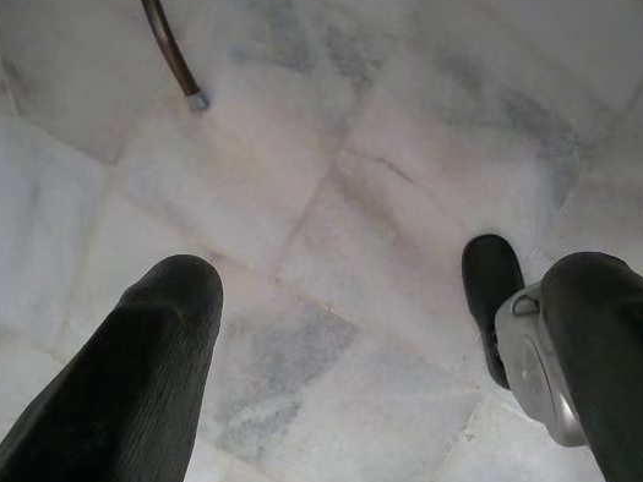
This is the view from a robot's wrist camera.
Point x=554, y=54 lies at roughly 22 inches from the camera.
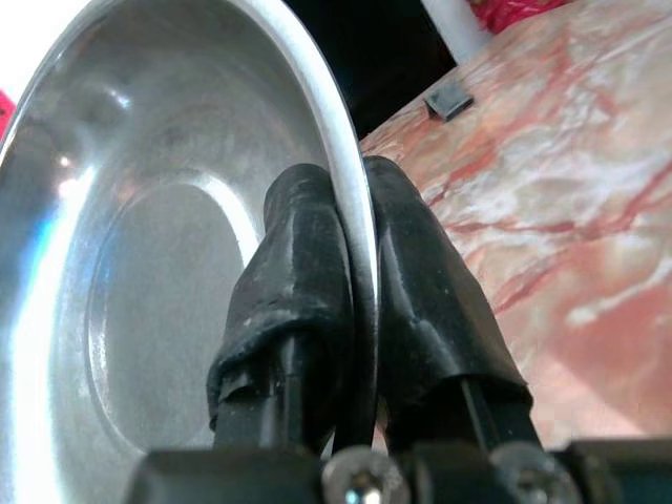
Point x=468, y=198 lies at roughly 16 inches from the camera.
